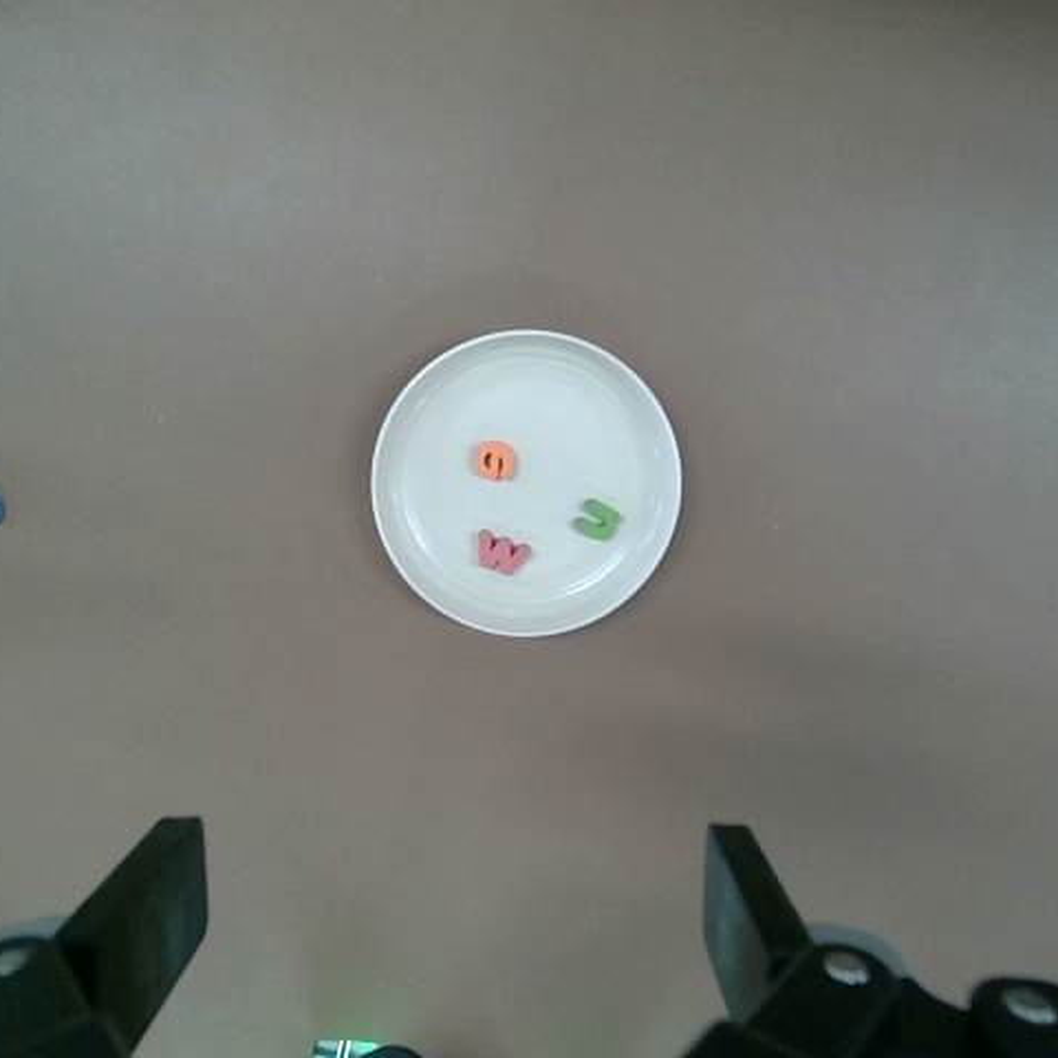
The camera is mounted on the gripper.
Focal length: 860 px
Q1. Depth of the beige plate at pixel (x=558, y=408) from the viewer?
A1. That's 55.6 cm.

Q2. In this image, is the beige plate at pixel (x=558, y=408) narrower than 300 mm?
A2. Yep

